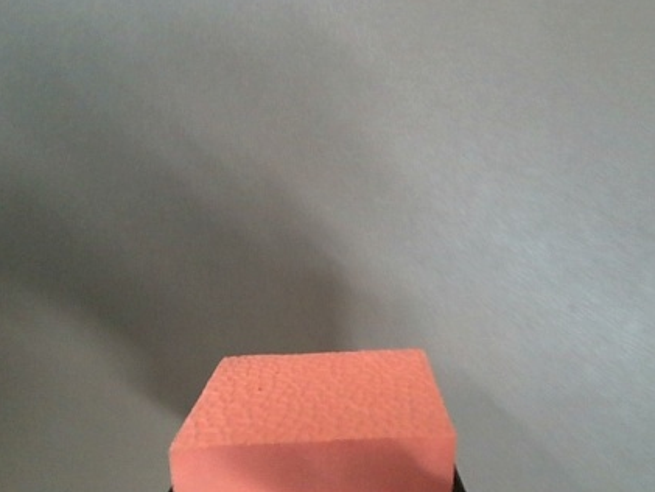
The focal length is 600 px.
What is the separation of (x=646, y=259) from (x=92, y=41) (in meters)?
0.220

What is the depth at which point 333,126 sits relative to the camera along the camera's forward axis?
221mm

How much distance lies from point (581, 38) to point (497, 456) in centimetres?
16.3

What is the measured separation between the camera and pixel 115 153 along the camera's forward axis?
227mm

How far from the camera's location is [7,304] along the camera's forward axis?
238 millimetres

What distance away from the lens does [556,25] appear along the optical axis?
0.211 metres

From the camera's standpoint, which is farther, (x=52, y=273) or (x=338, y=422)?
(x=52, y=273)

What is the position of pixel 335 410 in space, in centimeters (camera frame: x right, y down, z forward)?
(0.2, 3.7, 13.4)

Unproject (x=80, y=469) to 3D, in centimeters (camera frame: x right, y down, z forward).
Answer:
(-10.0, 9.1, 24.7)

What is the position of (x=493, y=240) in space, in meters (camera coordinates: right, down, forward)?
(0.063, -0.002, 0.224)

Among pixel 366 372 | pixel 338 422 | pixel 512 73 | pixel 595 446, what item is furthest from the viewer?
pixel 595 446

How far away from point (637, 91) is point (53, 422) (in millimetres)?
257

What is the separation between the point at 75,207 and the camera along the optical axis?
23.1 cm

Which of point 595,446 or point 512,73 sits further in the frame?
point 595,446

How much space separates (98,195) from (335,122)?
0.092 metres

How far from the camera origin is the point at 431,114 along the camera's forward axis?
218mm

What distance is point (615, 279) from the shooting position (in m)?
0.224

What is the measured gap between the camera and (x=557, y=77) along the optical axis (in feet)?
0.700

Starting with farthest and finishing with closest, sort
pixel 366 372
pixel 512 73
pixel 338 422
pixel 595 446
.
1. pixel 595 446
2. pixel 512 73
3. pixel 366 372
4. pixel 338 422

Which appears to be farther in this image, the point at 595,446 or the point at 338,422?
the point at 595,446

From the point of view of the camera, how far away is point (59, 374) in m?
0.241

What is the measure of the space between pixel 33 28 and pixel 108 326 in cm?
11.2

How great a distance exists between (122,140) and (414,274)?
119 mm
